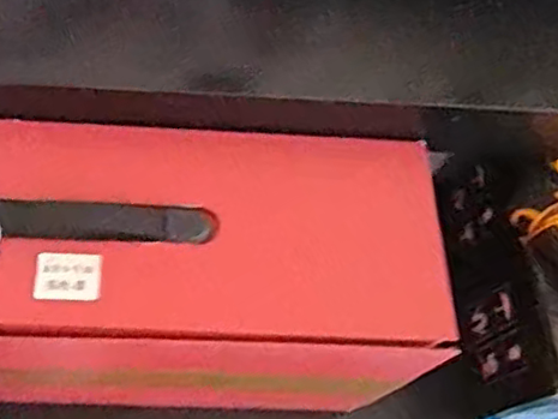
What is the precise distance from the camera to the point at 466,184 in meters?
0.742

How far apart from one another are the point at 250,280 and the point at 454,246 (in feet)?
1.076

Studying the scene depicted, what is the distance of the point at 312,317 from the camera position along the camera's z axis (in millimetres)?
475

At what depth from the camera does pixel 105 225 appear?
1.551 ft

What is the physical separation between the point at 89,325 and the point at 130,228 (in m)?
0.068

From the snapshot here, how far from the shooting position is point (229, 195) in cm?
50.1

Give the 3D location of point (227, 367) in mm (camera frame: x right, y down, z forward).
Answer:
(-37, 108, 509)

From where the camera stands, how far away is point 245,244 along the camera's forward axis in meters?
0.488

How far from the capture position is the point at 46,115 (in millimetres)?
498

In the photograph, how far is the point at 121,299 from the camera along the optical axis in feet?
1.486

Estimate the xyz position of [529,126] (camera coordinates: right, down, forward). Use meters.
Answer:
(0.238, -0.081, 0.716)

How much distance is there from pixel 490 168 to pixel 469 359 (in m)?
0.182

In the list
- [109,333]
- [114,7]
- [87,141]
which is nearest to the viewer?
[109,333]

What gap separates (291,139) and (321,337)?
14.4 cm

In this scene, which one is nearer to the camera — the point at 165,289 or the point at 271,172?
the point at 165,289

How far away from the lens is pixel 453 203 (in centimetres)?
74.9

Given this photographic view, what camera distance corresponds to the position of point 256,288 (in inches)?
18.68

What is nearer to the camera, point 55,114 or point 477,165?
point 55,114

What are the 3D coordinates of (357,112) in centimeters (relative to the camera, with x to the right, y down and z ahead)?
(5.6, -7.1, 52.4)

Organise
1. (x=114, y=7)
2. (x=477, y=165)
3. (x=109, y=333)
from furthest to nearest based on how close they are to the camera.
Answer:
(x=477, y=165)
(x=114, y=7)
(x=109, y=333)

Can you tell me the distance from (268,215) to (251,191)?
0.067ft

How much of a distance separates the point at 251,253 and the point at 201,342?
0.221 ft
